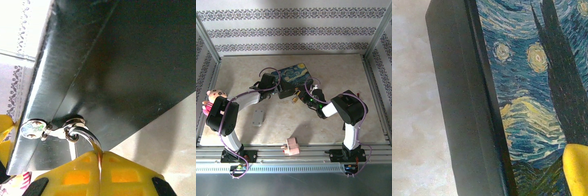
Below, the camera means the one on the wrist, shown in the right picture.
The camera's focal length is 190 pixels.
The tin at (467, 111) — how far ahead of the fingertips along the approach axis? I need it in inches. Around 0.8 in to go.
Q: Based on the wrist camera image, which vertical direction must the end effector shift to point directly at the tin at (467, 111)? That's a move up.
